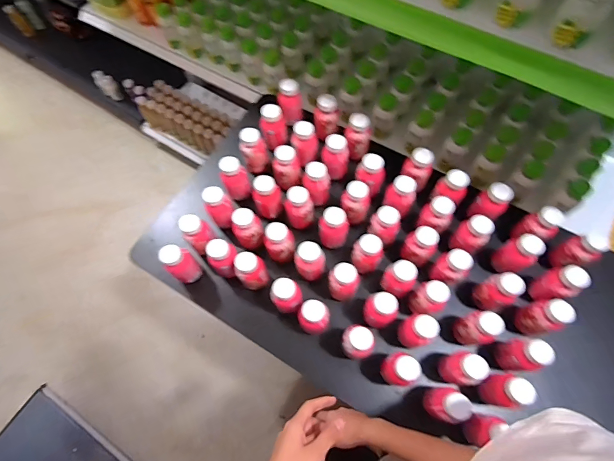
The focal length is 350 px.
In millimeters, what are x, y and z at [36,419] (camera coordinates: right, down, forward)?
(-971, 676, 1269)

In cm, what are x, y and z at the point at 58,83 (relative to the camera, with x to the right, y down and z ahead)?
(-152.9, -90.2, 217.7)

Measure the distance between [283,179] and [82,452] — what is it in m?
1.211

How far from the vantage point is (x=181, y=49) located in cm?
117.8

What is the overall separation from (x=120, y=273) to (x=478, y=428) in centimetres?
170.0

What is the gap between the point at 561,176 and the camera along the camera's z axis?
864mm

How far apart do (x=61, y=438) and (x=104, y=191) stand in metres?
1.138

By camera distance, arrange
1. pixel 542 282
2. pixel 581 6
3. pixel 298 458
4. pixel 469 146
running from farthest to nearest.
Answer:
pixel 469 146 > pixel 542 282 > pixel 581 6 > pixel 298 458

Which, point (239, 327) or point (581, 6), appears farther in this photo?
point (239, 327)

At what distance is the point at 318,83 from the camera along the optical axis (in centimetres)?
96.6

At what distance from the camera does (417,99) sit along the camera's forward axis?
0.973 meters

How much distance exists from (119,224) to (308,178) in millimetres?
1438

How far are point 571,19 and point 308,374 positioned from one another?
2.530 feet

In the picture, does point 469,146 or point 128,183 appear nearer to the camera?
point 469,146

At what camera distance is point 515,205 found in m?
0.873

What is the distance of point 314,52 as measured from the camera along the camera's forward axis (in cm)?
108.5

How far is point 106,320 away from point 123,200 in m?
0.615

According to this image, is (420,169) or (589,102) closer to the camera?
(589,102)

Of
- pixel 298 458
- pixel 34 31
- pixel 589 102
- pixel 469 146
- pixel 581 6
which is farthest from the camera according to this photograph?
pixel 34 31

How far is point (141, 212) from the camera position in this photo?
1.873m

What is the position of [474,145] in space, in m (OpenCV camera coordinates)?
(0.397, -0.202, 0.840)

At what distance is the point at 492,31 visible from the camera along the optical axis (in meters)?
0.593

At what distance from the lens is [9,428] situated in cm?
127.9
